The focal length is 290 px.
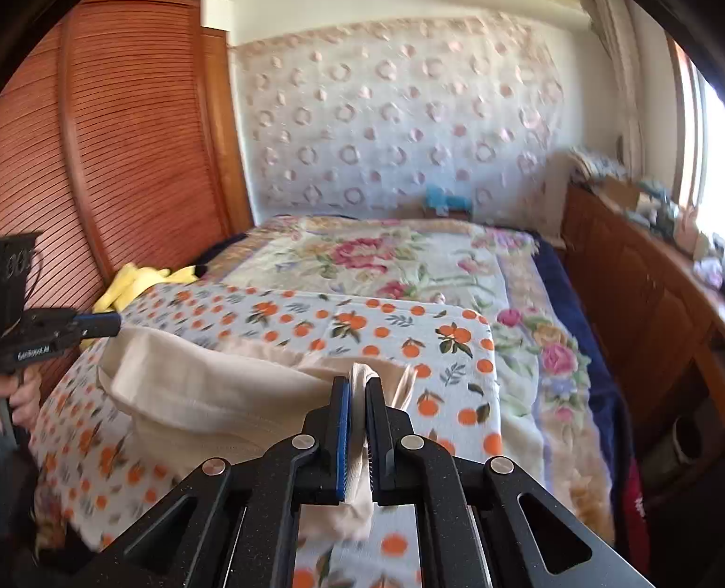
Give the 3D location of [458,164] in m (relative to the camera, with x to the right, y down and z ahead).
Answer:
(0.646, -0.878, 1.743)

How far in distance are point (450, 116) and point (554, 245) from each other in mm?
1072

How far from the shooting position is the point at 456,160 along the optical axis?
173.4 centimetres

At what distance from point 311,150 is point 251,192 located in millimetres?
637

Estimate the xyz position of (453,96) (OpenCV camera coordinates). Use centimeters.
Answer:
(58.5, -127.6, 148.3)

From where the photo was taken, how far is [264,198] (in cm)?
219.8

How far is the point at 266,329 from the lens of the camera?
1.240 feet

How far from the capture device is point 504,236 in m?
1.24

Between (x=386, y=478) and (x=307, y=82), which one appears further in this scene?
(x=307, y=82)

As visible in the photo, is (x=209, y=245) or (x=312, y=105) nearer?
(x=209, y=245)

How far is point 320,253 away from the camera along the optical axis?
3.807 ft

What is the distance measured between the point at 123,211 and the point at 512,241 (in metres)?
1.60

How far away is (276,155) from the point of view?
197.5cm

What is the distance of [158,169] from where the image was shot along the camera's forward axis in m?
0.86

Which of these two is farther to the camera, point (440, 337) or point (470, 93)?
point (470, 93)

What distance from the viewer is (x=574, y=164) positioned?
1389mm

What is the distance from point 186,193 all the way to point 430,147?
1.49 metres

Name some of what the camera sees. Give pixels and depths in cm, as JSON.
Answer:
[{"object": "orange-print sheet", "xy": [382, 331], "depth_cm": 36.2}, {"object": "beige garment", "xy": [208, 392], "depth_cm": 16.2}, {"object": "floral blanket", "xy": [396, 260], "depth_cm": 106.9}]
